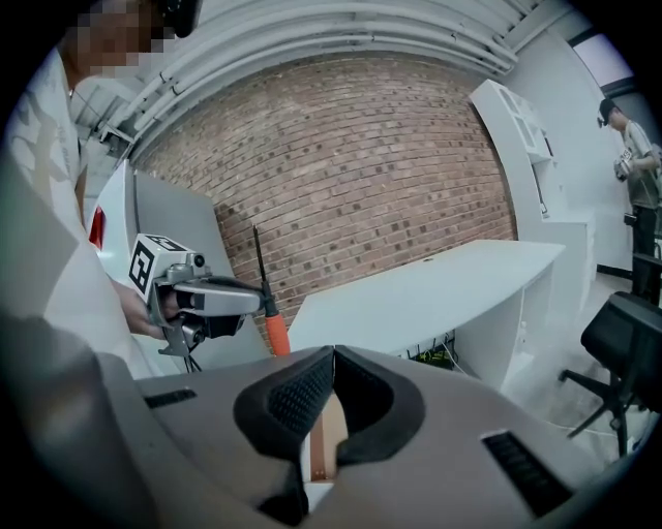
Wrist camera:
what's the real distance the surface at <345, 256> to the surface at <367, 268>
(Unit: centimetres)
about 14.6 cm

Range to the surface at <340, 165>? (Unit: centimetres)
about 82.1 cm

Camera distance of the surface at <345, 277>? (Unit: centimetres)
about 91.6 cm

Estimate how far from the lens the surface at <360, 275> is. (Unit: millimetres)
about 916 mm

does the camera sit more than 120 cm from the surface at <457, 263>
no

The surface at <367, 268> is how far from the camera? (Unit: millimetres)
about 911 mm

